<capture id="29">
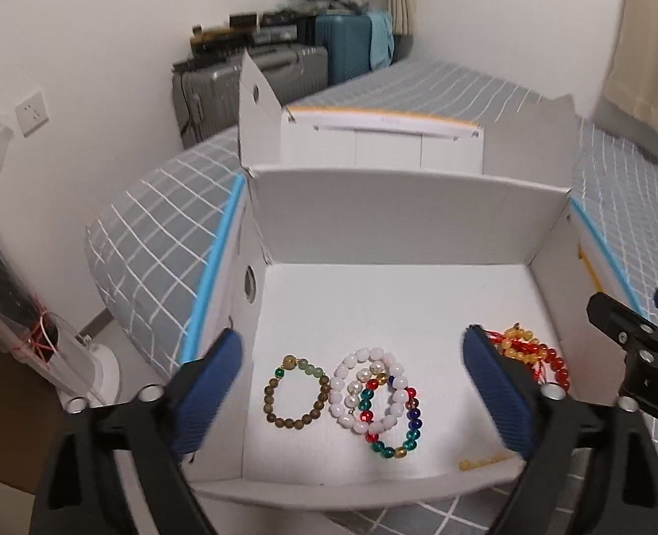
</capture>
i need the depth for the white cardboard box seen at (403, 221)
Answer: 27.9 cm
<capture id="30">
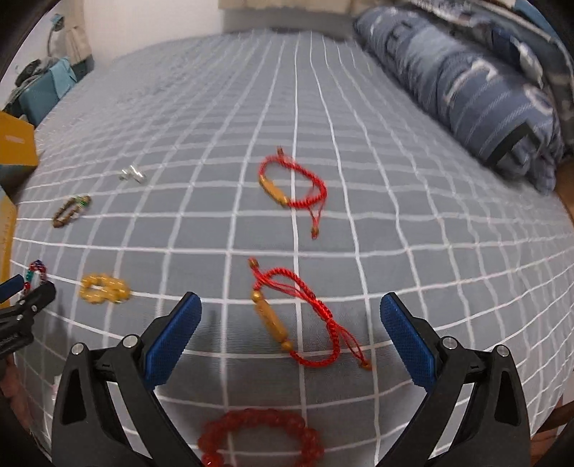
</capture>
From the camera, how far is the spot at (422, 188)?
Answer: 21.3 cm
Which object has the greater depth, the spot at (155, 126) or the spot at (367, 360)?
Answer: the spot at (155, 126)
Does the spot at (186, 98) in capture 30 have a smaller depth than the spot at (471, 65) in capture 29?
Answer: yep
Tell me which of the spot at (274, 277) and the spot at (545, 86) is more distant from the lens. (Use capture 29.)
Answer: the spot at (545, 86)
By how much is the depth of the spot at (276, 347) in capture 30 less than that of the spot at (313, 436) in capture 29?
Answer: 9.0 cm
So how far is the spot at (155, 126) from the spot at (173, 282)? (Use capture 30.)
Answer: 27.4 cm
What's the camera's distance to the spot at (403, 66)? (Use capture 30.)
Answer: 42.3 cm
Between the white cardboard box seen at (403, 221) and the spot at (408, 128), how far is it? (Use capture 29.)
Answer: 24.7 cm
